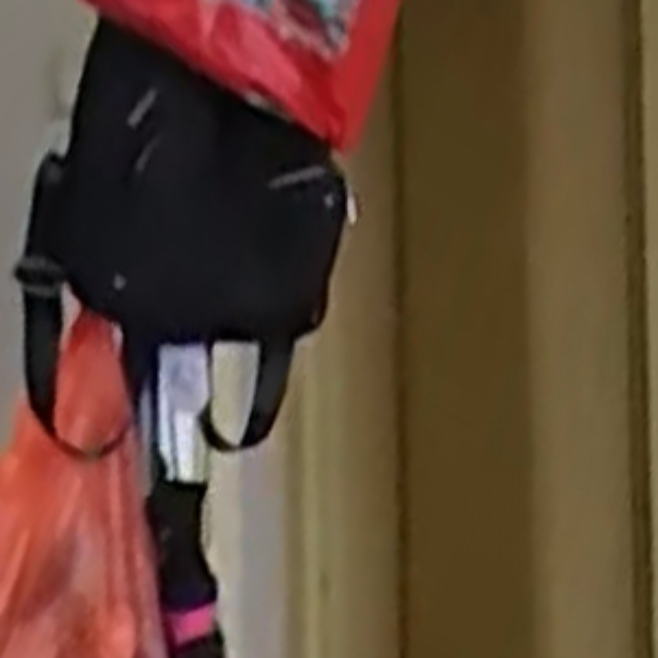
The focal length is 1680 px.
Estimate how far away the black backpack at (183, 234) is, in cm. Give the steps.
Edges: (188, 66), (45, 426)
Physical size ≈ 33.3 cm
Apparent size = √((188 − 45)² + (426 − 66)²) = 387 px
Distance = focal length × physical size ÷ apparent size = 1680 × 33.3 ÷ 387 = 144.6 cm
